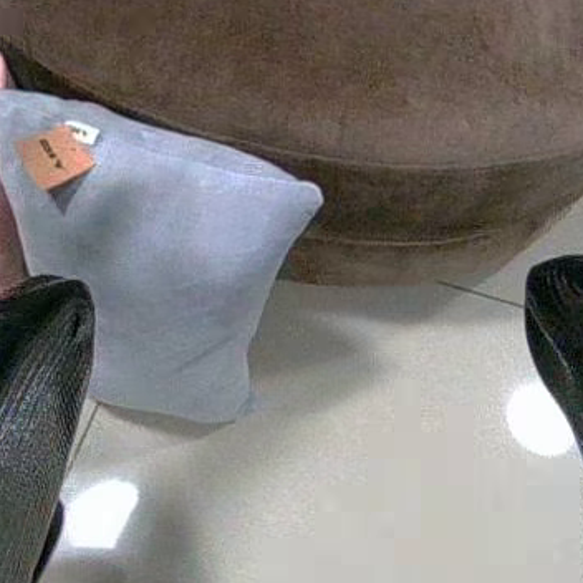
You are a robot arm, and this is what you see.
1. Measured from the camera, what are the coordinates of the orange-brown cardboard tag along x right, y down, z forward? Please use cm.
(-15.7, -4.3, 50.8)
